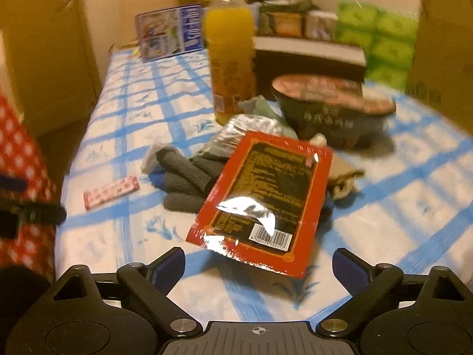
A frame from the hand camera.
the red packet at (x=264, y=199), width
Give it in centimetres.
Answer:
10.9 centimetres.
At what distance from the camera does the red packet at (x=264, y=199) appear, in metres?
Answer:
0.250 metres.
